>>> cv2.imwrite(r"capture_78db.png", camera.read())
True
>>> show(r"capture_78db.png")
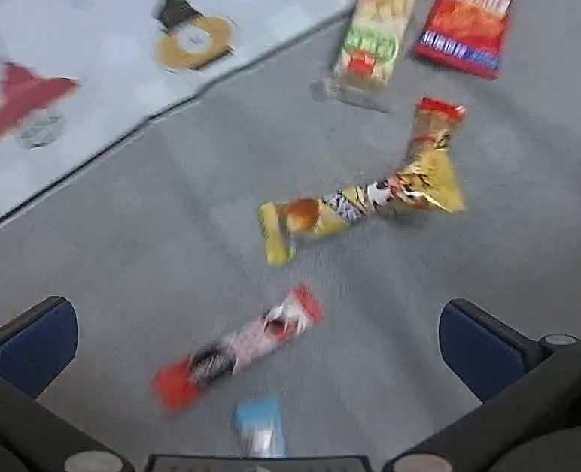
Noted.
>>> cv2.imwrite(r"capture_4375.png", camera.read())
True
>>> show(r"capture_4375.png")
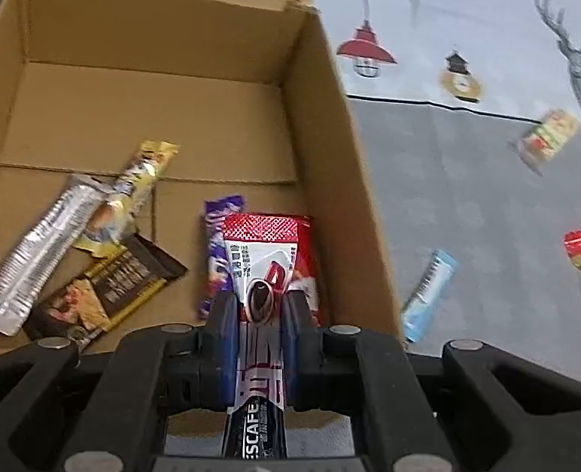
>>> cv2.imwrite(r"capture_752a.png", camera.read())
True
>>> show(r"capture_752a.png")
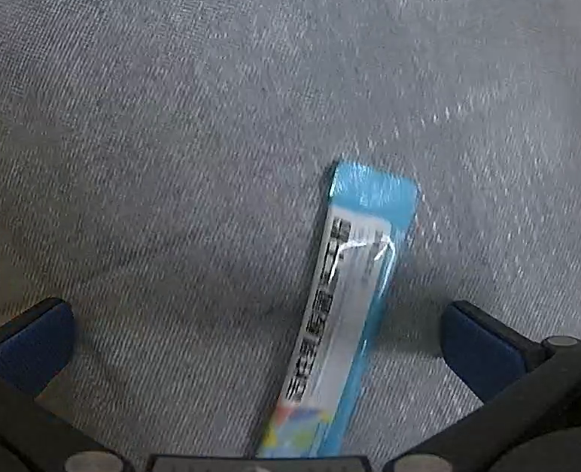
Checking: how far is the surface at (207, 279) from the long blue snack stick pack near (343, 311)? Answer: 3.5cm.
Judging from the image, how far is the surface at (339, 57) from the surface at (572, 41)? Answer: 7.1cm.
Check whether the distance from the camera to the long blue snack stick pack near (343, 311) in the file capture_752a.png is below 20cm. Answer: Yes.
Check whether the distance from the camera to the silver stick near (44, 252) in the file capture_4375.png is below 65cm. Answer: Yes.
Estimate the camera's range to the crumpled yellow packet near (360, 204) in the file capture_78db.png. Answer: 33.4cm.
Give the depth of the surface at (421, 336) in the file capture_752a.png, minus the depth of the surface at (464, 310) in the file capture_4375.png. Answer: -36.4cm.
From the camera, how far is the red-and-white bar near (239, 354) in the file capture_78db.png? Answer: 31.1cm.
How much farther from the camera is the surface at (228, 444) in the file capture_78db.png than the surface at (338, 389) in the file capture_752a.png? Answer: 15.1cm.
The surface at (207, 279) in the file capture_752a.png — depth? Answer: 13.8cm.
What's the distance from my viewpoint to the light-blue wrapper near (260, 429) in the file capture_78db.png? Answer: 29.4cm.
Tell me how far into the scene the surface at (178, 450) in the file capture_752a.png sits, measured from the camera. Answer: 14.0cm.
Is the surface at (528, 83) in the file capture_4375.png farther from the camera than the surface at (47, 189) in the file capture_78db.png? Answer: Yes.
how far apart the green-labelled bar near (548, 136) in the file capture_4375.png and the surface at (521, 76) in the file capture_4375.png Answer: 12.6cm.
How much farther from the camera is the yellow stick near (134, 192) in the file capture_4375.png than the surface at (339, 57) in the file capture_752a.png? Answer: 29.1cm.
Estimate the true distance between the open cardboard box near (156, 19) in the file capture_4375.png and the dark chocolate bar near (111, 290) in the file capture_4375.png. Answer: 25.6cm.
